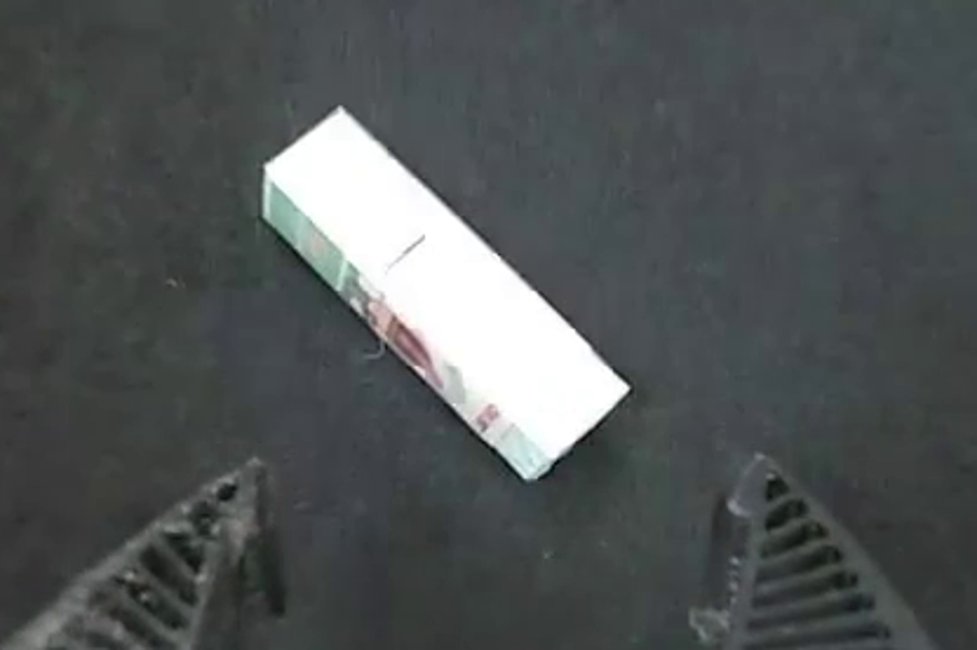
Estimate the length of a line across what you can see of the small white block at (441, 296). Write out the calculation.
Actual size: about 6.9 cm
Edge pixels: (291, 147), (582, 437)
Size in pixels = sqrt((582 - 291)^2 + (437 - 147)^2) = 411 px
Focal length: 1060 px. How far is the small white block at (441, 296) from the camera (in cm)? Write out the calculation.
Depth = focal length * actual size / size in pixels = 1060 * 6.9 / 411 = 17.8 cm
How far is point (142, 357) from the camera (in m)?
0.181
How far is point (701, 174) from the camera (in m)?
0.201
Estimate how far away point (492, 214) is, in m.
0.196
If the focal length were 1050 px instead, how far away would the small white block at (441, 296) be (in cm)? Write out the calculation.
Depth = focal length * actual size / size in pixels = 1050 * 6.9 / 411 = 17.6 cm
